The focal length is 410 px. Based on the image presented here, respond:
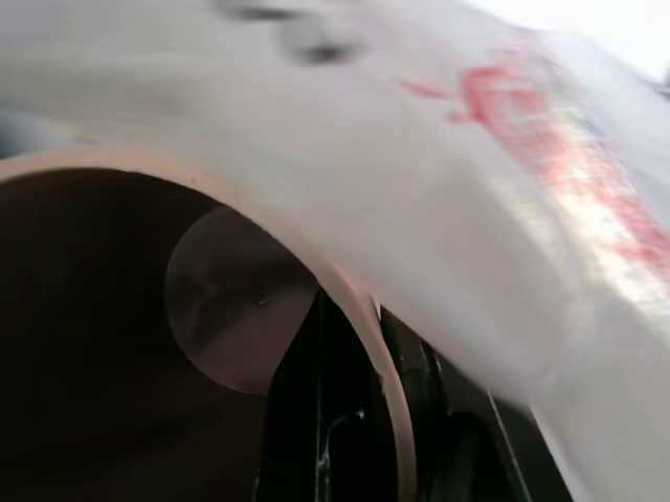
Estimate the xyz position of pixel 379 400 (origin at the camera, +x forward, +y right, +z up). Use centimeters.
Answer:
(6.1, 0.7, -2.2)

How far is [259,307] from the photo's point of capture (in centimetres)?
12.7

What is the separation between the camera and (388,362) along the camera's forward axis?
61 mm

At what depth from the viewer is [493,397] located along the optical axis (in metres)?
0.061

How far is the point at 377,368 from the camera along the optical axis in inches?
2.40

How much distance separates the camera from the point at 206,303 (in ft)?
0.412

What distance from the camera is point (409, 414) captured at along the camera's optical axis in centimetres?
6.1

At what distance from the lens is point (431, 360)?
0.214 feet

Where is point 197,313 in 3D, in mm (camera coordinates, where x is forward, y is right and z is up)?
(125, -40, -18)

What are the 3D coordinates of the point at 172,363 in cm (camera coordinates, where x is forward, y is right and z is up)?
(12.0, -4.6, -3.2)

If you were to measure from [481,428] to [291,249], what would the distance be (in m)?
0.036

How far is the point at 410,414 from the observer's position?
2.42 inches

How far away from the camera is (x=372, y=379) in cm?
6.2
